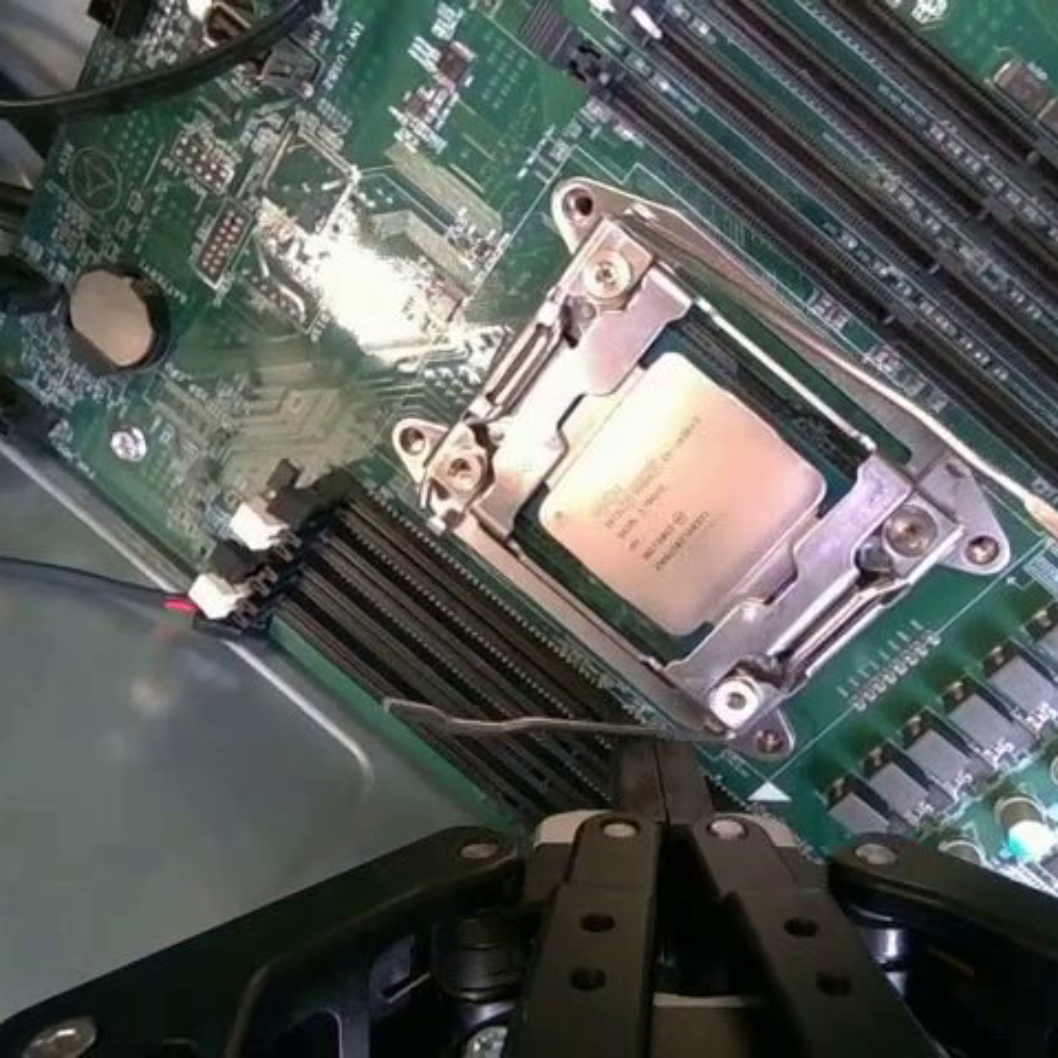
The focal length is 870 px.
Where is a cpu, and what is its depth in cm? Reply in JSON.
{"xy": [682, 503], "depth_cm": 16.1}
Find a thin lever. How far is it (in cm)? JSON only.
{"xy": [942, 428], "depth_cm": 15.1}
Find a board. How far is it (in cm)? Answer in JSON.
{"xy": [430, 133], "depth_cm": 15.9}
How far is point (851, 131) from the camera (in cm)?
14.0
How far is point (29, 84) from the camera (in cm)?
19.3
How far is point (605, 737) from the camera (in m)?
0.19
